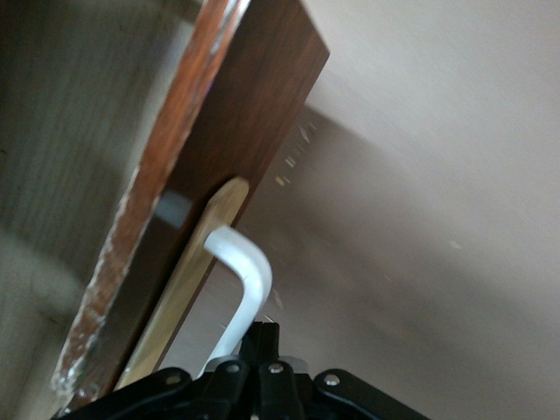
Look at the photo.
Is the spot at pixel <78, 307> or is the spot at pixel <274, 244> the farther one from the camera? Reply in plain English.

When the spot at pixel <78, 307> and the spot at pixel <274, 244> are compared by camera distance, the farther is the spot at pixel <274, 244>.

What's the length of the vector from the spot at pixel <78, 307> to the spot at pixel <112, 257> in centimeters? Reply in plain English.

The spot at pixel <78, 307> and the spot at pixel <112, 257> are 11.2 cm apart.

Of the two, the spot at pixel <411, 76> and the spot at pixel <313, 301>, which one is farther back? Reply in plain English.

Seen from the camera, of the spot at pixel <411, 76> and the spot at pixel <313, 301> the further one is the spot at pixel <313, 301>.

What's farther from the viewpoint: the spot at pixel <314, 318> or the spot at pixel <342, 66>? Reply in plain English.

Comparing the spot at pixel <342, 66> and the spot at pixel <314, 318>, the more distant object is the spot at pixel <314, 318>.

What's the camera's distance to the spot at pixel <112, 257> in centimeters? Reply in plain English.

The camera sees the spot at pixel <112, 257> at a depth of 10.7 cm.

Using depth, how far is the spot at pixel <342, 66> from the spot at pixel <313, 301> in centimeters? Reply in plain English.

The vector from the spot at pixel <342, 66> to the spot at pixel <313, 301> has a length of 19.1 cm.

